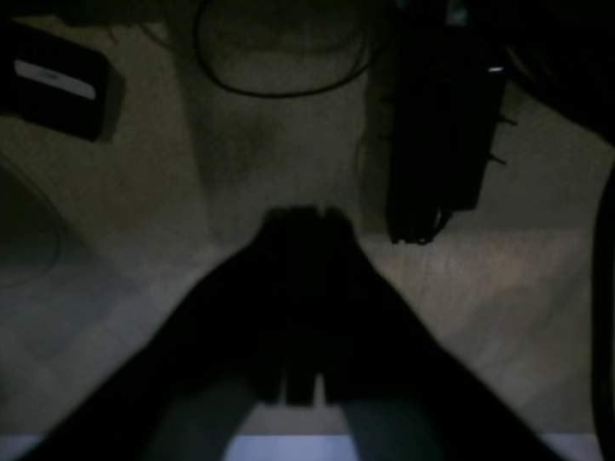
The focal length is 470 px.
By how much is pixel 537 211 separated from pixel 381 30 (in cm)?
40.2

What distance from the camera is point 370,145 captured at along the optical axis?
69.2 cm

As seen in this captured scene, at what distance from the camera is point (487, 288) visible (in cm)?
88.2

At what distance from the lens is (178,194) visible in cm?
74.7

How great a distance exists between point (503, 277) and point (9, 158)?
85.4 centimetres

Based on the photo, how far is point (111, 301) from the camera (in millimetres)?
888

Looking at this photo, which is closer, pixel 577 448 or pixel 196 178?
pixel 196 178

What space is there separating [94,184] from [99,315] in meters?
0.310

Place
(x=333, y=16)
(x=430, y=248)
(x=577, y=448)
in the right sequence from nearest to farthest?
(x=333, y=16) → (x=430, y=248) → (x=577, y=448)

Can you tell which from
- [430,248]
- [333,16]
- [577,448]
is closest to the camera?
[333,16]

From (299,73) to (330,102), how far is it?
0.058 meters

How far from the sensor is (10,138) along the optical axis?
690mm

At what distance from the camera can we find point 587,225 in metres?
0.797

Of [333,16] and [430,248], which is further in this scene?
[430,248]

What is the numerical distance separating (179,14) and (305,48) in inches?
6.24

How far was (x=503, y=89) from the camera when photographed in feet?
1.942

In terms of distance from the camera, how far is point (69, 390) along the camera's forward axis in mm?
1056

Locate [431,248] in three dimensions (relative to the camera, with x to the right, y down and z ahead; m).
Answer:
(0.215, 0.032, 0.821)

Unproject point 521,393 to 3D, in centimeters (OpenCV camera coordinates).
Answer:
(49.7, 38.1, 107.0)

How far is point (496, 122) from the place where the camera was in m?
0.618

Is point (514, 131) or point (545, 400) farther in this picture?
point (545, 400)

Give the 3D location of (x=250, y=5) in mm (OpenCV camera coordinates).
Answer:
(-69, -268, 578)

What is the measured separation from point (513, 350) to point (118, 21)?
93.2 centimetres
